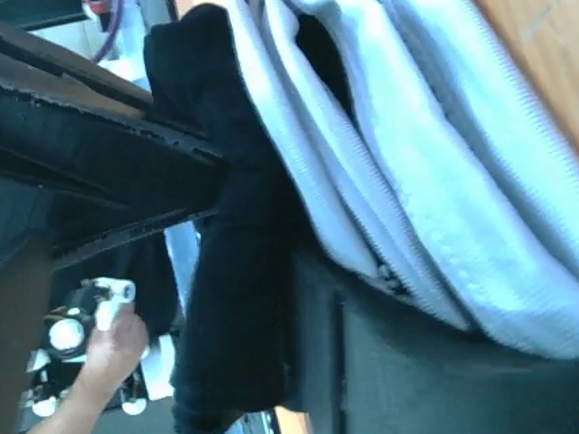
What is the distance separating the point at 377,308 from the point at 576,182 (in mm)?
34

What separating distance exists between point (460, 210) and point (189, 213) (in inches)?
2.97

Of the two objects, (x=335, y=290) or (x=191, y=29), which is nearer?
(x=335, y=290)

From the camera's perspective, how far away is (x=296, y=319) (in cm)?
13.1

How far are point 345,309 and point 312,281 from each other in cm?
2.2

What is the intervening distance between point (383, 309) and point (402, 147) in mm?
26

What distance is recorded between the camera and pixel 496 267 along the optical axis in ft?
0.294

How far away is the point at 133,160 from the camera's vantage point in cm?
13.7

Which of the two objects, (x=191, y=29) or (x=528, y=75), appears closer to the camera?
(x=528, y=75)

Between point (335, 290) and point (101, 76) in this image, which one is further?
point (101, 76)

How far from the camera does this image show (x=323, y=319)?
0.110m

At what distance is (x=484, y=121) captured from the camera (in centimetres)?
8.8

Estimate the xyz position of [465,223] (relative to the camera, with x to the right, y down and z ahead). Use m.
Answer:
(0.025, 0.001, 0.092)

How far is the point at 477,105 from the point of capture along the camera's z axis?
8.8 centimetres

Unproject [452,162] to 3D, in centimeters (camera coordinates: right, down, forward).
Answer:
(2.4, -0.8, 9.1)

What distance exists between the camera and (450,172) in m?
0.091

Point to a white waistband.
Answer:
[380, 124]

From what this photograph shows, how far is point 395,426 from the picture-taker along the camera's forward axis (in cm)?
7.4
